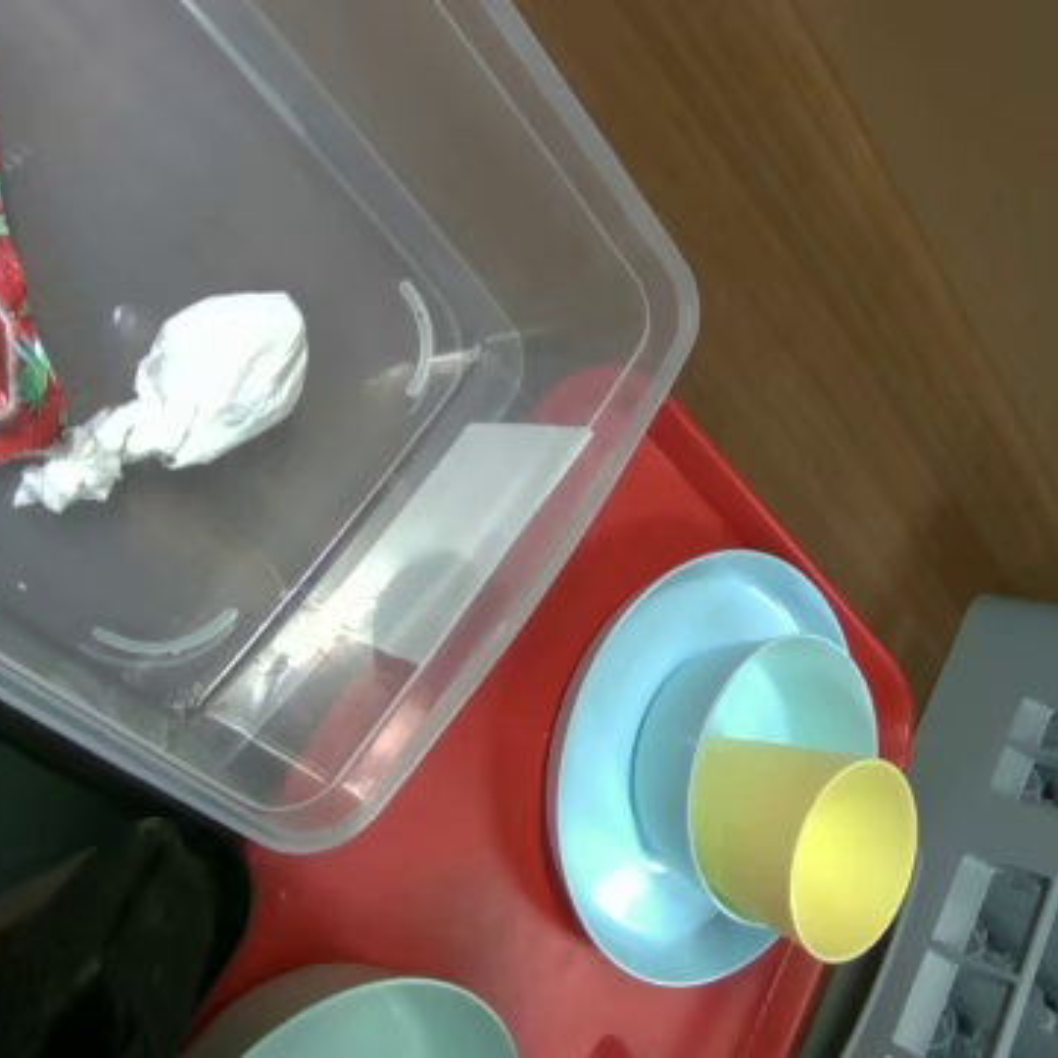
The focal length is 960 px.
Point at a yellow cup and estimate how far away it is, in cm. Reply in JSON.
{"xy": [800, 812], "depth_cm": 33.5}
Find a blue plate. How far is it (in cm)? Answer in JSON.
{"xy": [736, 598], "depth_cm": 42.5}
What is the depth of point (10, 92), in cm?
24.6
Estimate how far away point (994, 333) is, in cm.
57.6
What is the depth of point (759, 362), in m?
0.450
